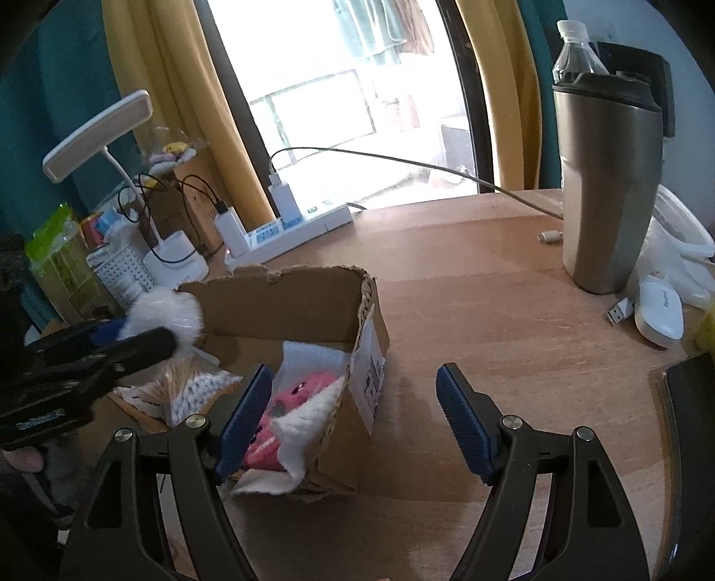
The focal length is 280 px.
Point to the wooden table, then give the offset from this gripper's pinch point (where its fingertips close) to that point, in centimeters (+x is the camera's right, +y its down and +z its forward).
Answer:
[492,313], offset (10.4, -2.0, 6.1)

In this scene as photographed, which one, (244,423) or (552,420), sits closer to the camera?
(244,423)

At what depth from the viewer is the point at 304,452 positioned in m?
0.081

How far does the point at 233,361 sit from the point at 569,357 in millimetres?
272

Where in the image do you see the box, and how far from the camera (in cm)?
(313, 304), 19.2 cm

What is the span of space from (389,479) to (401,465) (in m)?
0.011

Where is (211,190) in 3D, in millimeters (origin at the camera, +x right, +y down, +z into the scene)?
(-271, -194, 450)

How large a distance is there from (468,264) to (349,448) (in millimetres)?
193

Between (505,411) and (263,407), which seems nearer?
(263,407)

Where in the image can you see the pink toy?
[295,402]

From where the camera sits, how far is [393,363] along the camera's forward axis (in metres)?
0.189

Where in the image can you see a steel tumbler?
[608, 188]

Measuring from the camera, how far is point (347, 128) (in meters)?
1.618

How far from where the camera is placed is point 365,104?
1461mm

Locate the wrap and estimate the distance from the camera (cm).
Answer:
(166, 313), 12.9 cm

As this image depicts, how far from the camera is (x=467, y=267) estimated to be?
9.35 inches

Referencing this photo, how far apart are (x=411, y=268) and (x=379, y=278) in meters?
0.032

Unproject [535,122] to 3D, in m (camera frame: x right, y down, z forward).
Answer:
(0.555, -0.518, 0.581)

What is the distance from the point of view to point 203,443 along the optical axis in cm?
6.5

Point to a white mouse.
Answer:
[659,309]

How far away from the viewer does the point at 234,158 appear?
0.465 meters

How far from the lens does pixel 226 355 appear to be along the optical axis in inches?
9.43

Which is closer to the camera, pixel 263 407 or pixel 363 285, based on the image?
pixel 263 407
